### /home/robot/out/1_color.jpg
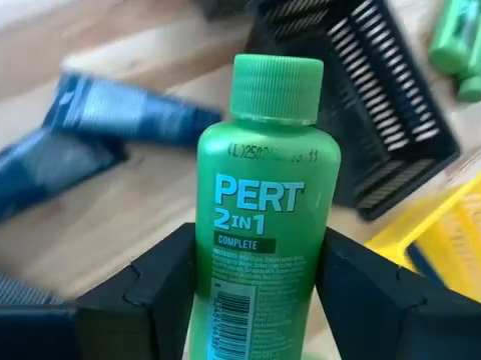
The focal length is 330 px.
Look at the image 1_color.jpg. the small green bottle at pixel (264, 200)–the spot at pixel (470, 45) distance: 36.2cm
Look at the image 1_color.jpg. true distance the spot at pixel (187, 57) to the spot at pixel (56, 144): 11.0cm
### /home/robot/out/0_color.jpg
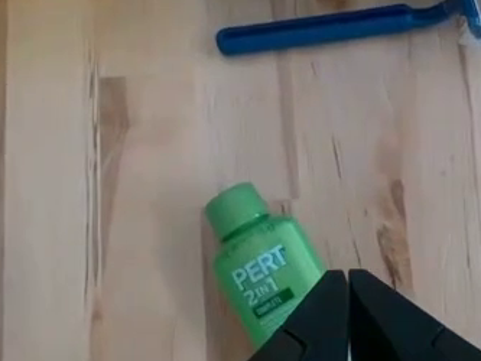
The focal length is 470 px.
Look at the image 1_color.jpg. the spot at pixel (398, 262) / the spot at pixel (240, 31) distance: 20.2cm
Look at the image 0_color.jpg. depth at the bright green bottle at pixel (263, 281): 17.0cm
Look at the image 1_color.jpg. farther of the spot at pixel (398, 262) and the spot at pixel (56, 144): the spot at pixel (398, 262)
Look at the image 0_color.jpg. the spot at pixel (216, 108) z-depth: 21.3cm
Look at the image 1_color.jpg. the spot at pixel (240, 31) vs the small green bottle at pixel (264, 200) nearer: the small green bottle at pixel (264, 200)
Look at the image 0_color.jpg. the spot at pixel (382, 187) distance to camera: 19.3cm
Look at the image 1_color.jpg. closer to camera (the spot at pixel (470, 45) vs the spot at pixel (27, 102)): the spot at pixel (27, 102)
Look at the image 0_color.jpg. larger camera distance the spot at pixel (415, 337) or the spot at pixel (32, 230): the spot at pixel (32, 230)
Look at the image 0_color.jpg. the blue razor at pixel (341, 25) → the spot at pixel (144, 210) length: 11.7cm
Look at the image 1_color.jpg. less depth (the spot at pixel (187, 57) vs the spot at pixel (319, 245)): the spot at pixel (319, 245)
